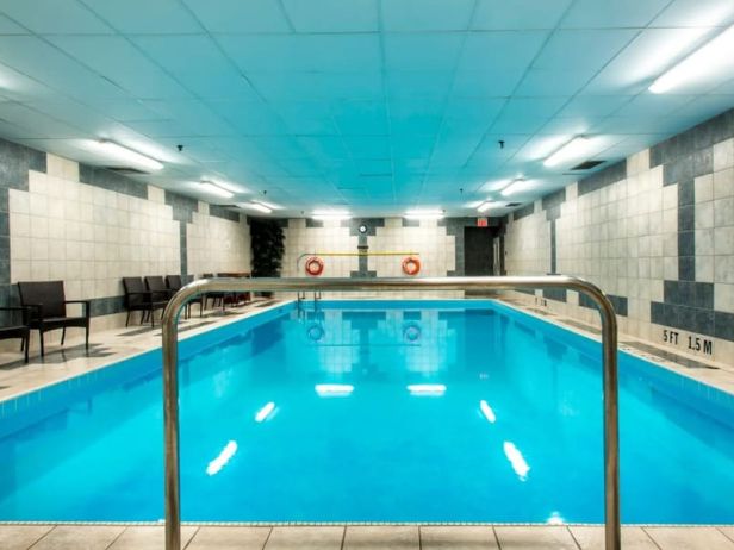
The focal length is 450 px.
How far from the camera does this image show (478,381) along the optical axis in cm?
451

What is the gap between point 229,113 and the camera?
15.6 ft

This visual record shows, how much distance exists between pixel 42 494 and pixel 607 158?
7.40m

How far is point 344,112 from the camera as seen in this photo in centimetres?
465

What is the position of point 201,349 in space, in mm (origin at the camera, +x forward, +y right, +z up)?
(6547, -2330, -1058)

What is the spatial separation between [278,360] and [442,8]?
4339mm

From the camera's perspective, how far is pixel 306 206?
39.1ft

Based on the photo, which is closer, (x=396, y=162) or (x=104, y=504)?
(x=104, y=504)

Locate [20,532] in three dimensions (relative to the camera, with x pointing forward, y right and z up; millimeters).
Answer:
(1750, -1283, -960)

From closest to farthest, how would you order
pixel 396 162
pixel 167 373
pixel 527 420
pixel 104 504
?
pixel 167 373 < pixel 104 504 < pixel 527 420 < pixel 396 162

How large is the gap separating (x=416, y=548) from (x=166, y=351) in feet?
3.49

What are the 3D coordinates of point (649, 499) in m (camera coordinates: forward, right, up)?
(2.22, 1.44, -1.14)

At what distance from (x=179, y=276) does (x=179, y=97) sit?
19.4 ft

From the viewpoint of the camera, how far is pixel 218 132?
545cm

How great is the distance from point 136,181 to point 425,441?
7760 millimetres

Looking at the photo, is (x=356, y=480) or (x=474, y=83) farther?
(x=474, y=83)

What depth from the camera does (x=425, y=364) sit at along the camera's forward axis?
5271 millimetres

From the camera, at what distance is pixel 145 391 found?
4394 millimetres

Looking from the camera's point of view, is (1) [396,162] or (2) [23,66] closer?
(2) [23,66]

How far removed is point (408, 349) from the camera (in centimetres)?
621

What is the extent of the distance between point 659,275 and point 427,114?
3.72m

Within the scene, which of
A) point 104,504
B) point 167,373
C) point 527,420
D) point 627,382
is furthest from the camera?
point 627,382

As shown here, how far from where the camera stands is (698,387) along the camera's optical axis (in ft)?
12.2
